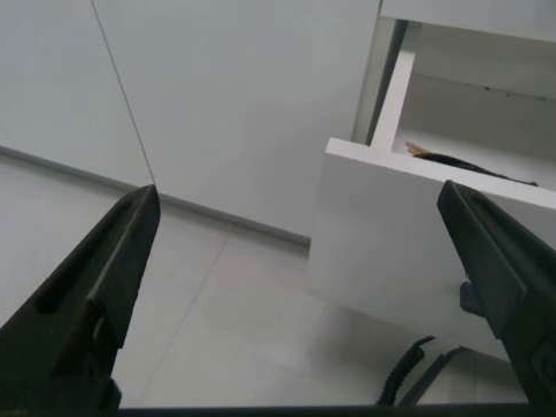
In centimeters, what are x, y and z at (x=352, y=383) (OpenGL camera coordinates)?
(13.3, -31.3, -66.7)

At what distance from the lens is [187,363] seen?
0.685 m

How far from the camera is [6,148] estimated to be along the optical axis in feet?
2.881

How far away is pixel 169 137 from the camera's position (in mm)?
660

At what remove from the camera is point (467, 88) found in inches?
24.48

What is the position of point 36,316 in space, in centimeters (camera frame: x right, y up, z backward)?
(-4.9, -2.2, -7.5)

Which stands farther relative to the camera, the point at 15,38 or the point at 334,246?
the point at 15,38

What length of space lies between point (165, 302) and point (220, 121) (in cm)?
38.9

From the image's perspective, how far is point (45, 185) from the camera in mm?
924

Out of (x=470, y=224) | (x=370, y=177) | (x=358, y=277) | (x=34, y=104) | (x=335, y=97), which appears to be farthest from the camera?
(x=34, y=104)

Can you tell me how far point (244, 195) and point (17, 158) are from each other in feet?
2.271

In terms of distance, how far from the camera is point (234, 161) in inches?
25.59

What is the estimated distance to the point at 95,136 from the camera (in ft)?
2.382

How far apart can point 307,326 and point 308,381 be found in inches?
4.03

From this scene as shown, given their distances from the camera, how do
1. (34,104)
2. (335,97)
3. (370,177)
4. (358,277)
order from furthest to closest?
(34,104) → (335,97) → (358,277) → (370,177)

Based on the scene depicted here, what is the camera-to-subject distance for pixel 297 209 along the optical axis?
68.7 centimetres

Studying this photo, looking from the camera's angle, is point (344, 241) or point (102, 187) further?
point (102, 187)

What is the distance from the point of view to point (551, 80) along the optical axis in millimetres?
585

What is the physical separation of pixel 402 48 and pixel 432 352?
1.747 feet

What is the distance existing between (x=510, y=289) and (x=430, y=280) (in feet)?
0.782

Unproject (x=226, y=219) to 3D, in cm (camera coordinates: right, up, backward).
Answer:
(-11.8, -2.5, -86.9)

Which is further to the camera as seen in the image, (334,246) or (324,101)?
(324,101)

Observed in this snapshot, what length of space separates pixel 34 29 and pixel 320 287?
0.589 metres
